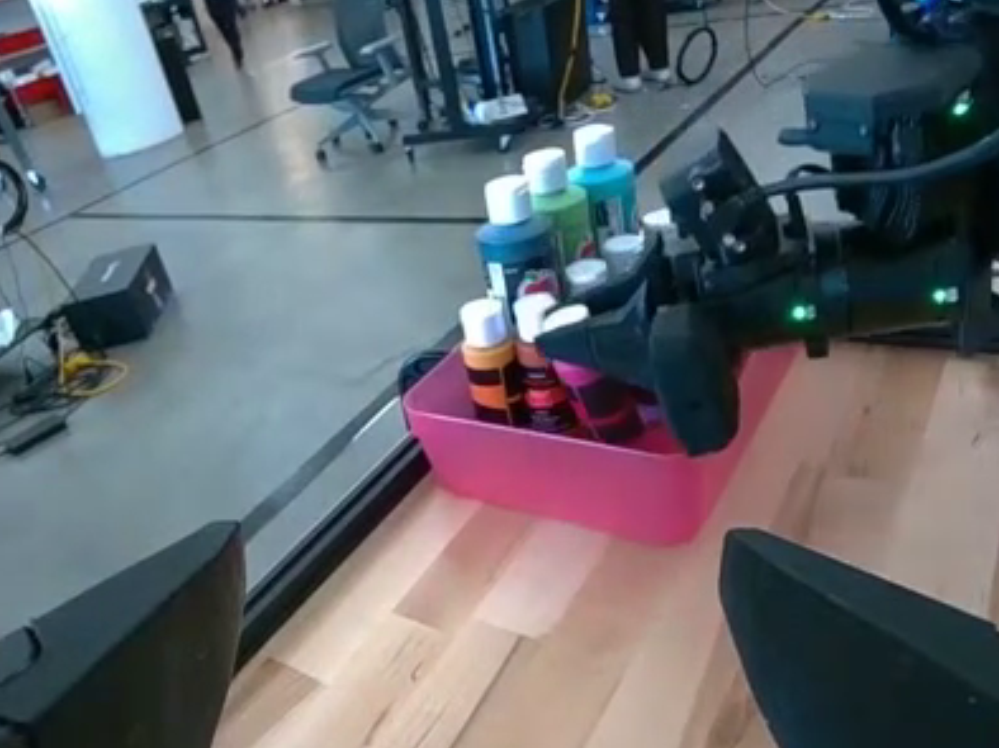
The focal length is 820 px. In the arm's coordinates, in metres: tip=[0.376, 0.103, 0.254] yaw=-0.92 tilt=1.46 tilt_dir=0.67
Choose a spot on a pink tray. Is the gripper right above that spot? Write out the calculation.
Pink tray: at (637, 493)
Going straight down, the gripper lands: below the image
Offset right in the image ~ 0.078 m
Offset up in the image ~ 0.277 m
Image right, in the arm's axes = (cos(yaw), sin(yaw)) = (cos(-0.92), sin(-0.92)) = (0.606, -0.796)
Image up, in the arm's axes = (-sin(yaw), cos(yaw)) = (0.796, 0.606)
Move = offset right * image right + offset up * image up = 0.078 * (0.606, -0.796) + 0.277 * (0.796, 0.606) = (0.268, 0.106) m
Target = tip + move = (0.376, 0.103) + (0.268, 0.106) = (0.644, 0.209) m
Length of the move = sqrt(0.268**2 + 0.106**2) = 0.288 m
Lined up (within 0.02 m)? 0.288 >= 0.02, so no
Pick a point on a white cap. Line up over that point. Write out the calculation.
White cap: at (508, 193)
Going straight down, the gripper lands: below the image
Offset right in the image ~ 0.042 m
Offset up in the image ~ 0.422 m
Image right, in the arm's axes = (cos(yaw), sin(yaw)) = (cos(-0.92), sin(-0.92)) = (0.606, -0.796)
Image up, in the arm's axes = (-sin(yaw), cos(yaw)) = (0.796, 0.606)
Move = offset right * image right + offset up * image up = 0.042 * (0.606, -0.796) + 0.422 * (0.796, 0.606) = (0.361, 0.222) m
Target = tip + move = (0.376, 0.103) + (0.361, 0.222) = (0.737, 0.325) m
Length of the move = sqrt(0.361**2 + 0.222**2) = 0.424 m
Lined up to begin with (within 0.02 m)? 0.424 >= 0.02, so no
